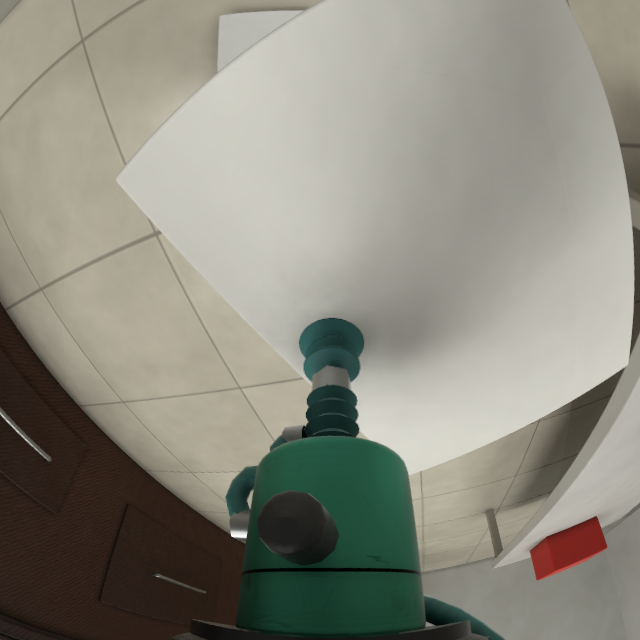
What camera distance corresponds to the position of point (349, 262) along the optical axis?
0.104 meters

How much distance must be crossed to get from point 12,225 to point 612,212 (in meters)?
0.972

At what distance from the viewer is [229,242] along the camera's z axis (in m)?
0.101

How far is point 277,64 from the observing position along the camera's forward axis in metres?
0.069

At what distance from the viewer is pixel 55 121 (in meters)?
0.396

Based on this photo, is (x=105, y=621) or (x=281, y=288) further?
(x=105, y=621)

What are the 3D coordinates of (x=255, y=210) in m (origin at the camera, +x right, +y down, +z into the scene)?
(-0.020, -0.033, 0.094)

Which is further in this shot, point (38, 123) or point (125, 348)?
point (125, 348)

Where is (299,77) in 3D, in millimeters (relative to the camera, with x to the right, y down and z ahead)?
(-6, -65, 71)

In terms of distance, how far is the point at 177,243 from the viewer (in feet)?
0.329

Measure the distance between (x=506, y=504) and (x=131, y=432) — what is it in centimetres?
175.7

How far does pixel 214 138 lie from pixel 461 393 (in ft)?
0.472

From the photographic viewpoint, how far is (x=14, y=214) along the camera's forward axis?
499mm

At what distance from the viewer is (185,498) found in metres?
1.274

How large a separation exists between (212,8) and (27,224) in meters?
0.605

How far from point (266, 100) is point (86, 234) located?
0.673 m

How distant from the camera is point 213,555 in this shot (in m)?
1.333

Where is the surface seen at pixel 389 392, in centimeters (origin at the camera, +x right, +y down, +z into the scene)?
(3.1, 3.2, 14.0)

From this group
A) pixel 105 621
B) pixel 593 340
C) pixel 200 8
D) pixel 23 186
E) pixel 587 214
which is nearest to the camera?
pixel 587 214

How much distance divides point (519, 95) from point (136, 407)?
1.064 m

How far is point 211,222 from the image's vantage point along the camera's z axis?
9.6cm

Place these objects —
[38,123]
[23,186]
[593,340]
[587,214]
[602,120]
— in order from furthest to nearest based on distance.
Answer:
[23,186], [38,123], [593,340], [587,214], [602,120]

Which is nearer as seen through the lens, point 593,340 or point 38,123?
point 593,340
